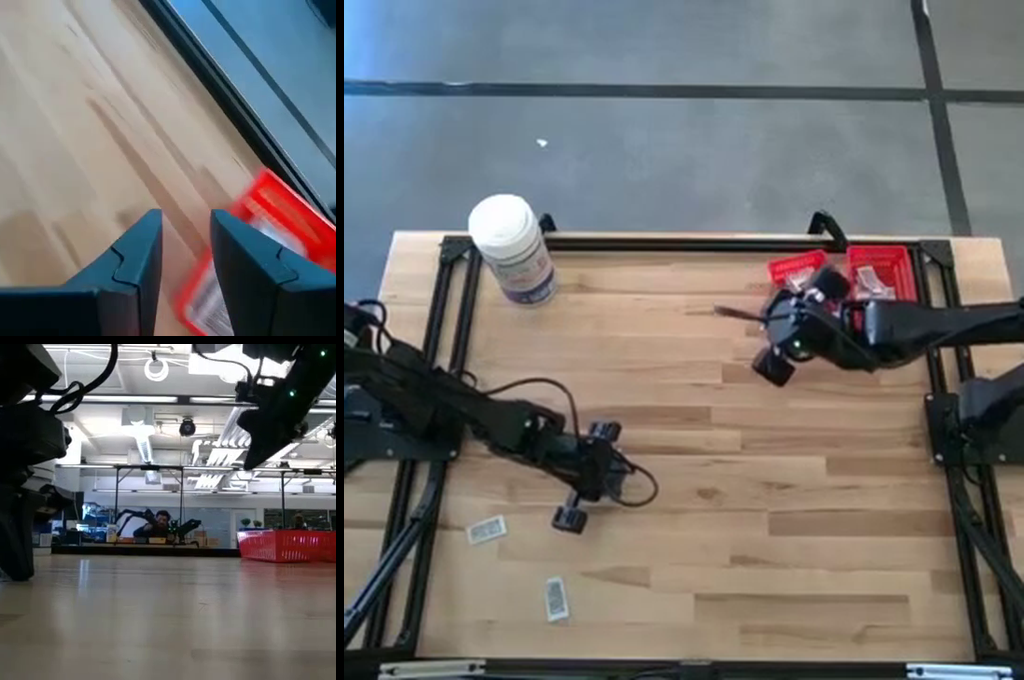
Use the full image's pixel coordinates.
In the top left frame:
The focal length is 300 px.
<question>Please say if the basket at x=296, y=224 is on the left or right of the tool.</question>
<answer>right</answer>
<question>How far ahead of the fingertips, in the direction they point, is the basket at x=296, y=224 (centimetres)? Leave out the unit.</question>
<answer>15.7</answer>
